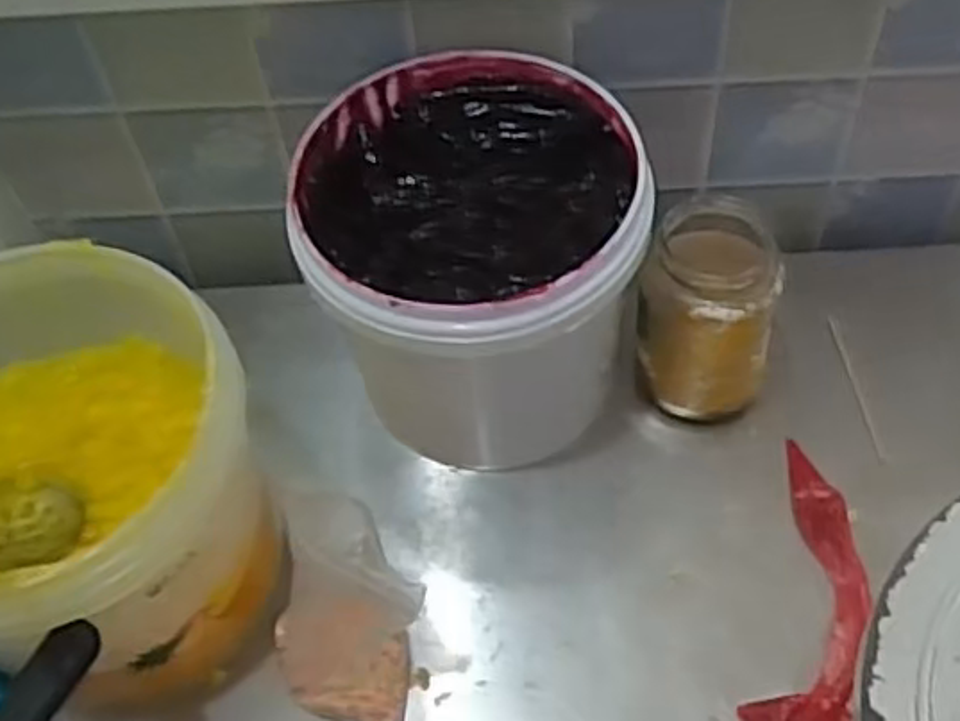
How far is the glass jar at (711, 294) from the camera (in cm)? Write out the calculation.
Opposite edges: (731, 197), (680, 419)
Physical span: about 14.6 cm
Apparent span = sqrt((731 - 680)^2 + (419 - 197)^2) = 228 px
Focal length: about 1060 px
Depth = focal length * physical span / apparent span = 1060 * 14.6 / 228 = 67.9 cm
